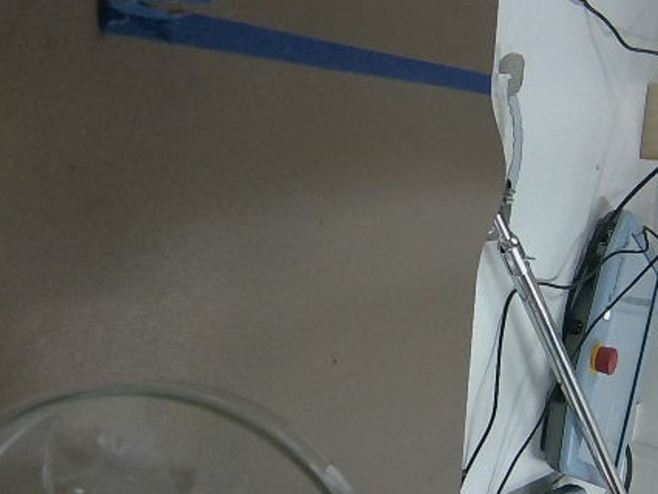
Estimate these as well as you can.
Of the pair the surface at (493, 482) and the surface at (210, 74), the one farther out is the surface at (493, 482).
The distance between the lens and the surface at (533, 391) is 72 cm.
The surface at (113, 62) has a depth from the camera of 20 cm.
